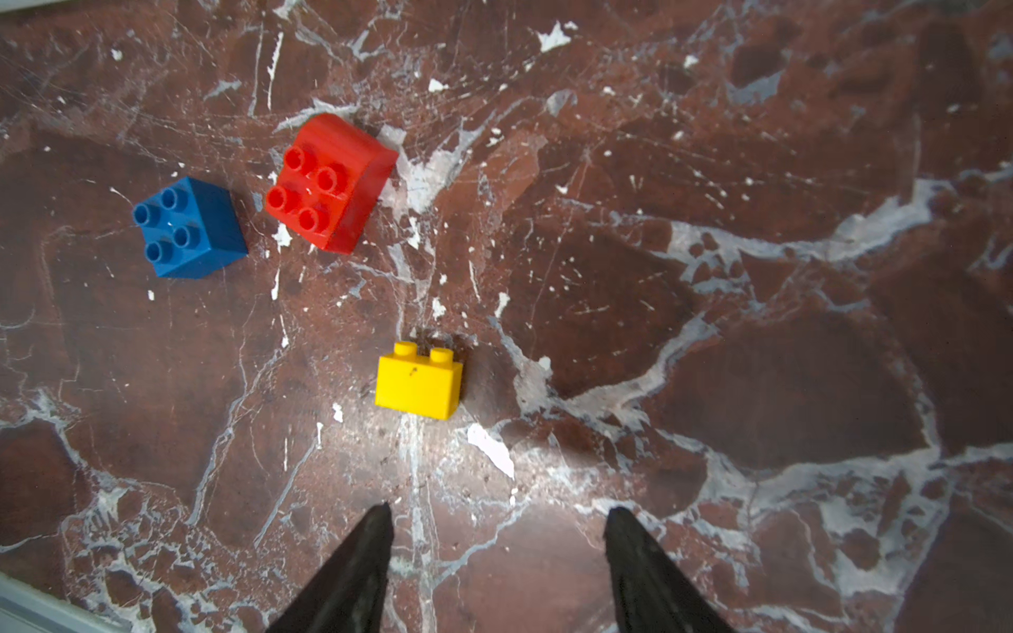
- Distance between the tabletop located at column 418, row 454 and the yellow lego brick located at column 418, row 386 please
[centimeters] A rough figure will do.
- approximately 4 cm
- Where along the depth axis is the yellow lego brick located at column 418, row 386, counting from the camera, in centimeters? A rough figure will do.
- approximately 14 cm
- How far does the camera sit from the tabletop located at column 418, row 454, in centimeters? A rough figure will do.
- approximately 16 cm
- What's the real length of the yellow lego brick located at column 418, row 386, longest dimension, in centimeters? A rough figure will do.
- approximately 3 cm
